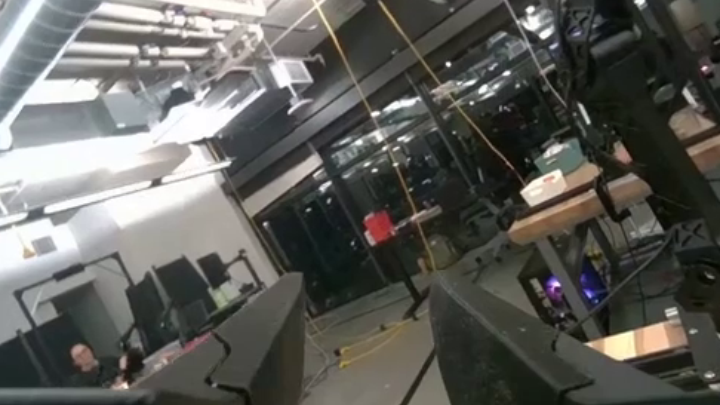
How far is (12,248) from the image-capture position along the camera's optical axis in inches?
153.96

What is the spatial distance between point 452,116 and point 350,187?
1.294 meters

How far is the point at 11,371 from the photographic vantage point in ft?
11.800

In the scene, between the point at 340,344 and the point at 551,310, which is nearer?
the point at 551,310

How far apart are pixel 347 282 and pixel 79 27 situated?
384.5 cm

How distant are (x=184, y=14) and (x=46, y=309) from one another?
2568 mm

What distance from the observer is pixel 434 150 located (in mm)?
4752

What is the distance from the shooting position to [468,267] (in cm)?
481.5

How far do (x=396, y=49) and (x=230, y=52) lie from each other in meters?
1.640

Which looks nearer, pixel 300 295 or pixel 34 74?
pixel 300 295

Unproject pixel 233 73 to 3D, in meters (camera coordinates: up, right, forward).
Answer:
(1.204, -1.188, 4.435)

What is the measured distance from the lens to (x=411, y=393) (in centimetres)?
311.3

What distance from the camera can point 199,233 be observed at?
492.6cm

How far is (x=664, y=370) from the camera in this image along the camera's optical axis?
63.5 centimetres

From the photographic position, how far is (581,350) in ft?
0.230

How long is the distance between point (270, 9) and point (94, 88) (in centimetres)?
155.2

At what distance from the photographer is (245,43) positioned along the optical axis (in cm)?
398.0

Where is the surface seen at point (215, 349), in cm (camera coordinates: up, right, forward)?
(-2.1, -2.1, 6.7)

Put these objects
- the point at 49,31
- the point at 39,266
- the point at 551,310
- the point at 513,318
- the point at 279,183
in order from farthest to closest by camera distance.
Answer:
the point at 279,183 > the point at 39,266 > the point at 551,310 > the point at 49,31 > the point at 513,318

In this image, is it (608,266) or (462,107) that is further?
(462,107)

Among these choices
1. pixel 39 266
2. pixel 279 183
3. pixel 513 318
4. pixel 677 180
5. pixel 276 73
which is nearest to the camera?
pixel 513 318

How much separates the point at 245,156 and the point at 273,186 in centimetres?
48.7

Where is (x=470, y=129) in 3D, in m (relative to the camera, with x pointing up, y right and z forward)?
(0.679, 1.027, 4.583)
